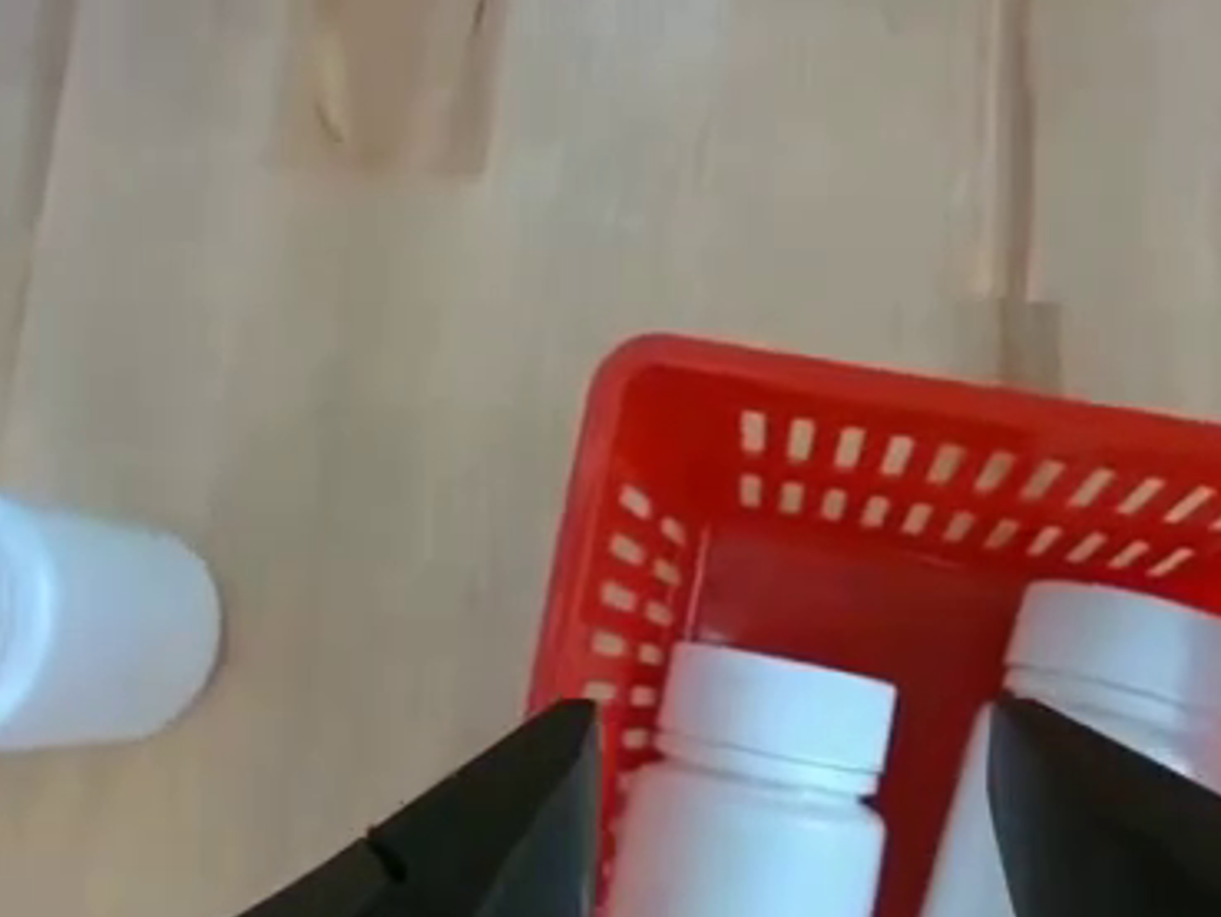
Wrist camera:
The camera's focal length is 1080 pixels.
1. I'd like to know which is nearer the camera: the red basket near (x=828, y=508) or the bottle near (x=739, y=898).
The bottle
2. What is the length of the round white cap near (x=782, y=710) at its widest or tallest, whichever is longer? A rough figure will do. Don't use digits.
Three centimetres
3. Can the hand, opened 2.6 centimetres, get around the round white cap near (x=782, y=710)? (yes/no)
Yes
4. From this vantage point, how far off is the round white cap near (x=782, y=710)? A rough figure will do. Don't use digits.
Fifteen centimetres
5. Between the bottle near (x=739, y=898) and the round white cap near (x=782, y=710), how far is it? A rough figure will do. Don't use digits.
Three centimetres
